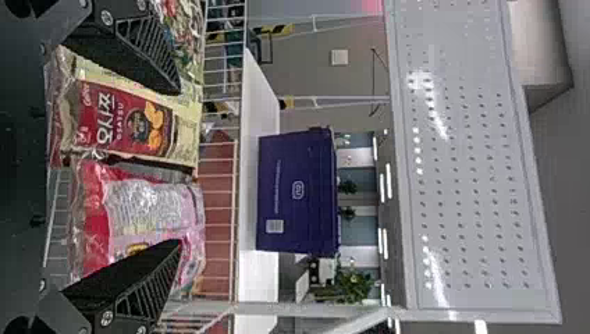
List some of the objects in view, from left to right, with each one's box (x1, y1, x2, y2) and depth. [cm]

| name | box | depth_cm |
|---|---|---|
| red snack bag | [74, 81, 180, 157] | 30.2 |
| blue storage box | [256, 128, 340, 257] | 124.5 |
| green potted plant | [338, 180, 358, 195] | 898.8 |
| perforated metal shelf | [385, 0, 561, 321] | 42.9 |

